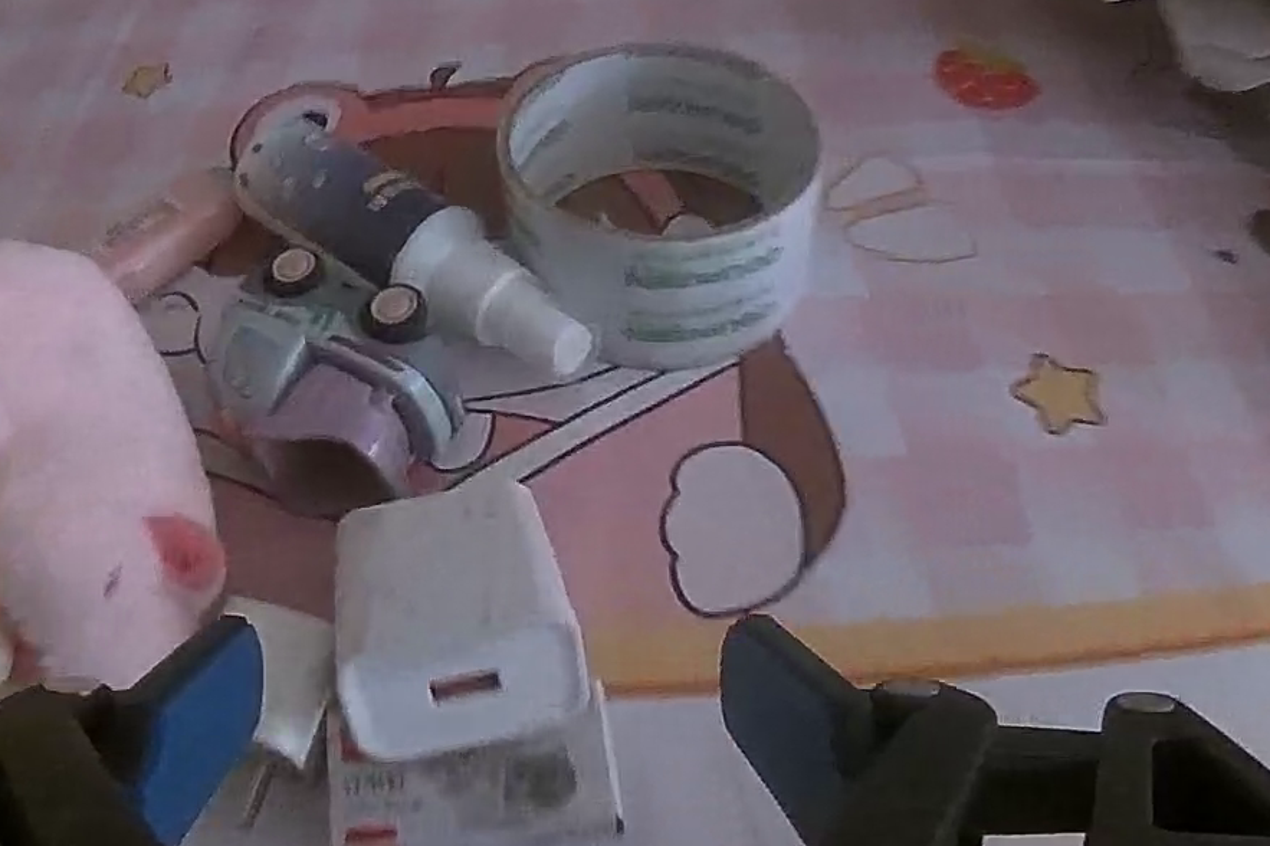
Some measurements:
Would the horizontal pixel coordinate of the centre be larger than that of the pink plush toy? yes
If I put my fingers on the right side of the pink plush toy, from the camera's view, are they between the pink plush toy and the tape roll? yes
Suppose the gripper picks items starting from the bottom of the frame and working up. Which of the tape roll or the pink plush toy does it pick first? the pink plush toy
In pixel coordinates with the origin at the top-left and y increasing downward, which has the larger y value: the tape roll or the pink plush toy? the pink plush toy
